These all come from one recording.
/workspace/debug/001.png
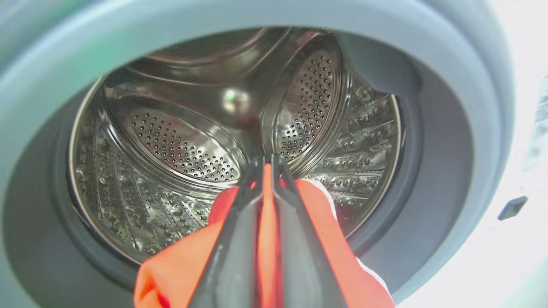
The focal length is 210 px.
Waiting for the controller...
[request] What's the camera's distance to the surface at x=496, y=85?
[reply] The surface at x=496, y=85 lies at roughly 96 mm from the camera.
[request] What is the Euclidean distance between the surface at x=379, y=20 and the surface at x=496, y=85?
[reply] The 3D distance between the surface at x=379, y=20 and the surface at x=496, y=85 comes to 75 mm.
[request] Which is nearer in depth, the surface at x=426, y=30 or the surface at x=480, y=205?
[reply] In the depth comparison of the surface at x=426, y=30 and the surface at x=480, y=205, the closer one is the surface at x=426, y=30.
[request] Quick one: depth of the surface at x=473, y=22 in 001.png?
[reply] The surface at x=473, y=22 in 001.png sits 76 mm from the camera.
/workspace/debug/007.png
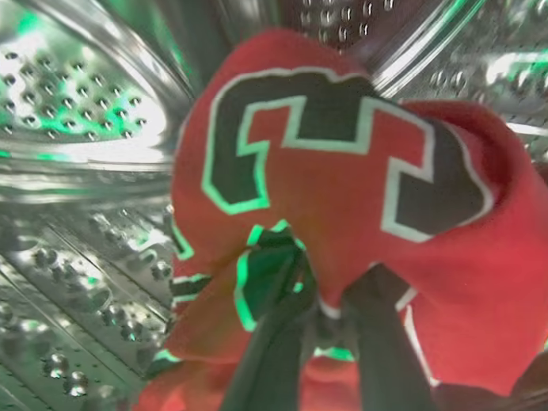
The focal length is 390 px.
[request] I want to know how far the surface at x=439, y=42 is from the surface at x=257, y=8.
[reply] The real-world distance between the surface at x=439, y=42 and the surface at x=257, y=8 is approximately 140 mm.
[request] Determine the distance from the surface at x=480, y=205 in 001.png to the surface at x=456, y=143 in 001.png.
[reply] The straight-line distance between the surface at x=480, y=205 in 001.png and the surface at x=456, y=143 in 001.png is 52 mm.
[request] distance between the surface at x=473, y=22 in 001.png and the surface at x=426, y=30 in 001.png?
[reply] The distance from the surface at x=473, y=22 in 001.png to the surface at x=426, y=30 in 001.png is 19 mm.
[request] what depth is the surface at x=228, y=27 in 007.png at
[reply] The surface at x=228, y=27 in 007.png is at a depth of 282 mm.
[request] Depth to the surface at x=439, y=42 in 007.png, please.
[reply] Judging by eye, the surface at x=439, y=42 in 007.png is 293 mm from the camera.
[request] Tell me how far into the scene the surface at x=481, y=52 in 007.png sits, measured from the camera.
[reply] The camera is separated from the surface at x=481, y=52 in 007.png by 273 mm.
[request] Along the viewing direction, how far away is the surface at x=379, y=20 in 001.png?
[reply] Along the camera's viewing axis, the surface at x=379, y=20 in 001.png is 73 mm out.
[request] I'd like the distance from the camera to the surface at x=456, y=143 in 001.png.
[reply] The surface at x=456, y=143 in 001.png appears at a camera distance of 148 mm.
